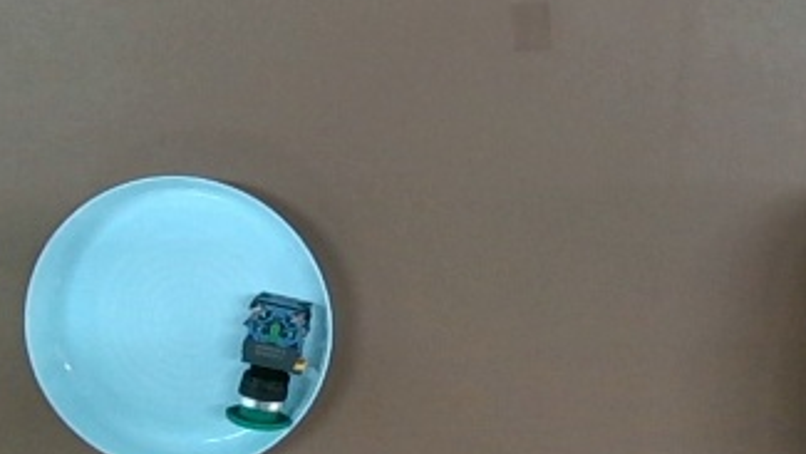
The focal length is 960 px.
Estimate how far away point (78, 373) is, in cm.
59.5
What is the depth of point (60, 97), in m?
0.583
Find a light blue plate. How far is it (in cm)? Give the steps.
Position in the image: (150, 274)
Edges: (26, 324), (331, 324)
Size in the image = 331 − 26 = 305 px
Physical size ≈ 18.4 cm
Distance = focal length × physical size / size in the image = 960 × 18.4 / 305 = 57.9 cm
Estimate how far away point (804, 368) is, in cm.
61.6
